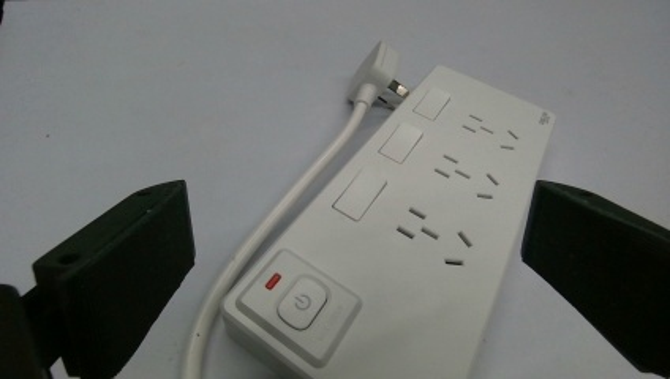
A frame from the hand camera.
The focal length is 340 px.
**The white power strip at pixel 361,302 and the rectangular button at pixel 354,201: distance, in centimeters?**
4.7 centimeters

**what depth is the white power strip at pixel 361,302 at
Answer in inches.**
5.1 inches

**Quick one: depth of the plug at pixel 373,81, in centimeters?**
21.8 centimeters

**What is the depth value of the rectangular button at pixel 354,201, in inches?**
6.3 inches

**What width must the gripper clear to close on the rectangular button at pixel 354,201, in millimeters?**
13 millimeters

